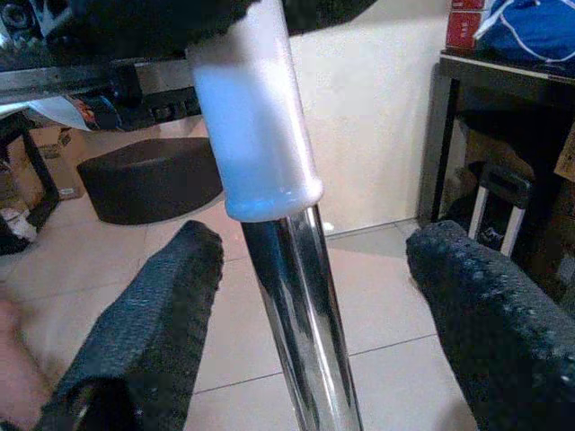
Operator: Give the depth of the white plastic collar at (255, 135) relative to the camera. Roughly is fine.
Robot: Its depth is about 8 centimeters.
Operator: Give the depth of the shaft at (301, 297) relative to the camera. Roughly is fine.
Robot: Its depth is about 10 centimeters.
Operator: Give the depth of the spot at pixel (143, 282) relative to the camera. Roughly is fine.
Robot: Its depth is about 7 centimeters.
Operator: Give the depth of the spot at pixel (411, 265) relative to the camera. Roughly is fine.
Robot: Its depth is about 10 centimeters.
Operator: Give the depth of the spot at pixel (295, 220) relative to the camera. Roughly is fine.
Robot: Its depth is about 9 centimeters.
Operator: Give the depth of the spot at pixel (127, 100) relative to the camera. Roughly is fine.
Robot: Its depth is about 10 centimeters.
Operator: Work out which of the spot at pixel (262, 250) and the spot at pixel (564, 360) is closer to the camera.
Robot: That would be the spot at pixel (564, 360).
